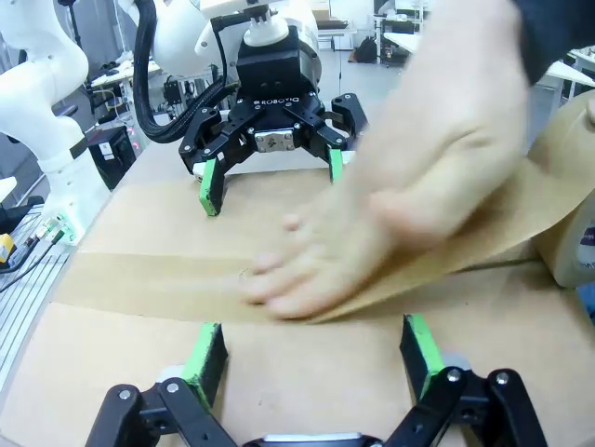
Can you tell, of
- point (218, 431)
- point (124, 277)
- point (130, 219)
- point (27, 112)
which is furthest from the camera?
point (27, 112)

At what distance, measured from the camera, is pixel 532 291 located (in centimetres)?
16.0

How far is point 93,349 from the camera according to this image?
15.5cm

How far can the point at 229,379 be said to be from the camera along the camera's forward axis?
138 millimetres

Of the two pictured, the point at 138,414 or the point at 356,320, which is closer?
the point at 138,414

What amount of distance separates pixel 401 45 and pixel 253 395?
155.0 centimetres

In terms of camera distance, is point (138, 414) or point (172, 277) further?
point (172, 277)

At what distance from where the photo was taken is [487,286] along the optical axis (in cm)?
16.8

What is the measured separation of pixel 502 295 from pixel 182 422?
0.16m

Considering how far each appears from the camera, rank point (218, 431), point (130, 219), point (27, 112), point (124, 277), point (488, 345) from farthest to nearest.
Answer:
point (27, 112)
point (130, 219)
point (124, 277)
point (488, 345)
point (218, 431)

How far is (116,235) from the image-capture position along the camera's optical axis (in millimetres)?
231

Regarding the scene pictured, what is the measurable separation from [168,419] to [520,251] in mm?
211

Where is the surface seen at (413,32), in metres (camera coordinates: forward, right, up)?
(3.833, 1.575, 2.734)

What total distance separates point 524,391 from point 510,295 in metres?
0.10

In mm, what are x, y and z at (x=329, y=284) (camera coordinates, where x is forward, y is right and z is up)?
(158, 15, -25)

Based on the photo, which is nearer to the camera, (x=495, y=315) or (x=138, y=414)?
(x=138, y=414)

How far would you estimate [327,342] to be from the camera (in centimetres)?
15.5

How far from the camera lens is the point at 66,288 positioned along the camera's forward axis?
19.3cm

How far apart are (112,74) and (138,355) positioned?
2.40 m

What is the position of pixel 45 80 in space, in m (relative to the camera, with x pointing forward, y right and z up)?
(0.419, -0.436, 0.262)

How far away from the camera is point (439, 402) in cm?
8.2

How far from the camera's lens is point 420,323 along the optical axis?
0.12 meters

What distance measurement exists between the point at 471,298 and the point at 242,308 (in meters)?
0.12
